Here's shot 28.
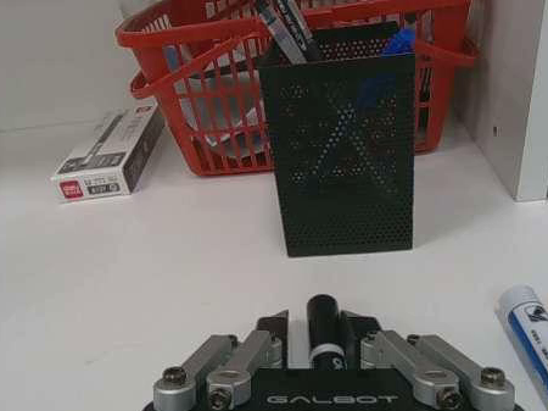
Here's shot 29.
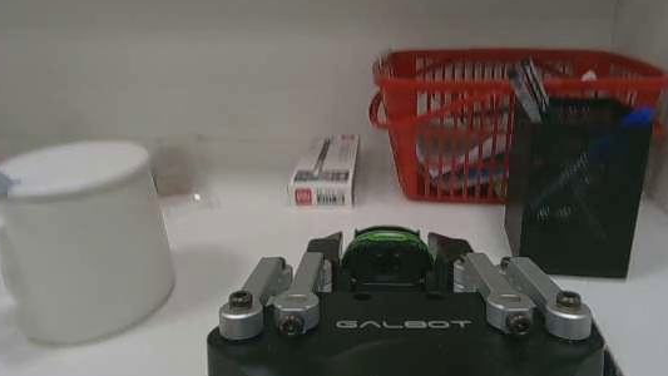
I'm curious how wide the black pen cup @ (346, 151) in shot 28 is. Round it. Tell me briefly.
Probably around 3 inches.

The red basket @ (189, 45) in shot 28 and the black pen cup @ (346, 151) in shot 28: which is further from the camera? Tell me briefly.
The red basket.

